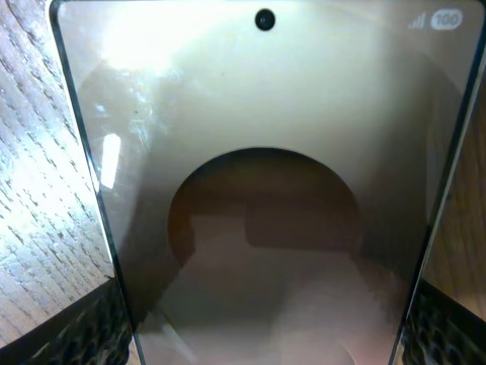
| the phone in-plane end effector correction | right: 0.004 metres, up: 0.054 metres |
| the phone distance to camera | 0.074 metres |
